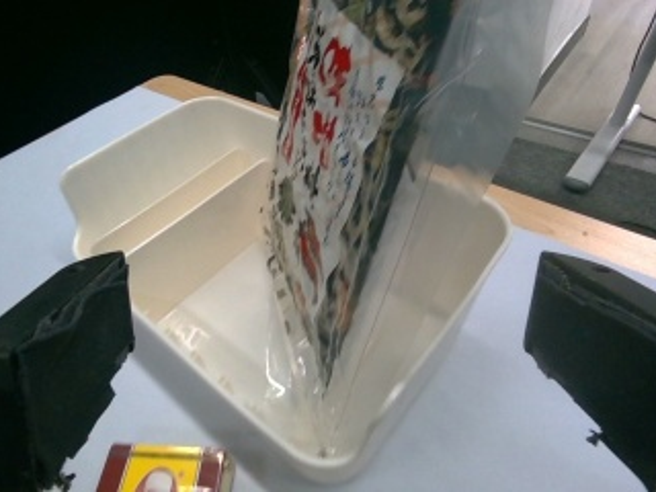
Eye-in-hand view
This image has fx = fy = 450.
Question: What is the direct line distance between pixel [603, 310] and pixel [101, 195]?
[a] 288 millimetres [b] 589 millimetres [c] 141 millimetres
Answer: a

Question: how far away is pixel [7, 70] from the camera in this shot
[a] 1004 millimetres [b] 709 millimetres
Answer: a

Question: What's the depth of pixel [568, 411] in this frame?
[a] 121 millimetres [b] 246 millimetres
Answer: b

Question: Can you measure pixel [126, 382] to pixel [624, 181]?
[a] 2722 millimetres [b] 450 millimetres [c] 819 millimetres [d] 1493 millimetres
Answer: d

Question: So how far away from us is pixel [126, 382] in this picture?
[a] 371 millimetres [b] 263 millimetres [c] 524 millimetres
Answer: b

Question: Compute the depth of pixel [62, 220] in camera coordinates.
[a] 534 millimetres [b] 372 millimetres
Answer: b

